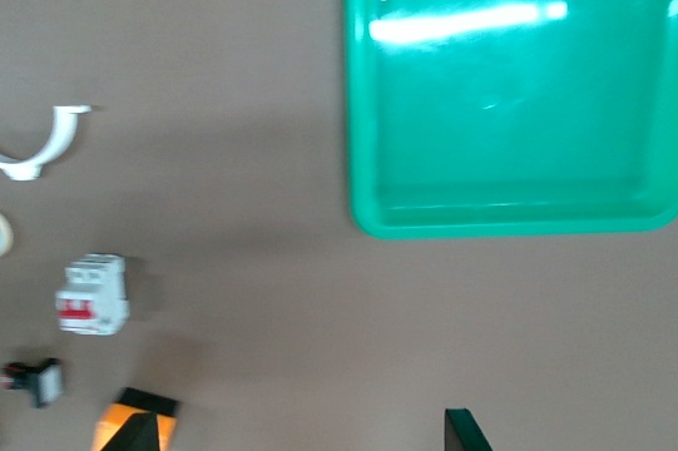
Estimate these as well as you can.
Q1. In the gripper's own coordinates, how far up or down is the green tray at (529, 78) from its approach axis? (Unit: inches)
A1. Go 7.2 in up.

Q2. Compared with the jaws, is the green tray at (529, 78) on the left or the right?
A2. Should be right.

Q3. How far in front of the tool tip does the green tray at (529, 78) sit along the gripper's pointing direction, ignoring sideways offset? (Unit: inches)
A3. 12.7 in or so.

